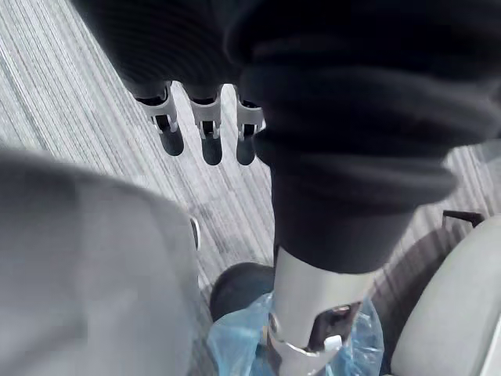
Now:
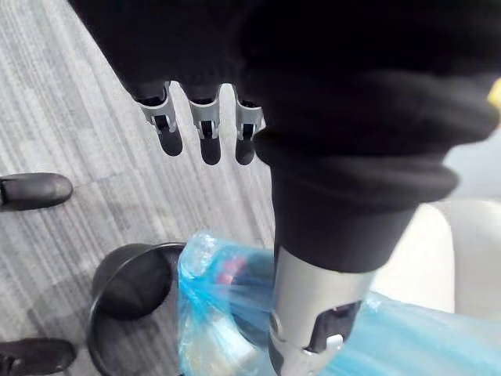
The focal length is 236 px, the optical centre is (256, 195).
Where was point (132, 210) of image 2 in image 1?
[230, 232]
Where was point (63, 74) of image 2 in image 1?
hidden
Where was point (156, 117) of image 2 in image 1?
on the gripper
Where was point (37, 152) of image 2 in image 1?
[149, 184]
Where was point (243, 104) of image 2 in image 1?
on the gripper
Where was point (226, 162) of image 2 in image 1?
hidden
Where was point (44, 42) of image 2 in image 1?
hidden
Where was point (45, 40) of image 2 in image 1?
hidden
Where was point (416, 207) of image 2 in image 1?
on the gripper
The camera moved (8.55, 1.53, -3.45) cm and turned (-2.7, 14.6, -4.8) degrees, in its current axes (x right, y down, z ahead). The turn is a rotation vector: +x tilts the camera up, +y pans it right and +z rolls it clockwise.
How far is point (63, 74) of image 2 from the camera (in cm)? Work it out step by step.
Match in image 1: hidden, so can't triangulate
Depth ≈ 48.3 cm
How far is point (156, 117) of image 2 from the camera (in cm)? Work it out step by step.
Match in image 1: it moves with the camera, so can't triangulate
Depth ≈ 14.0 cm
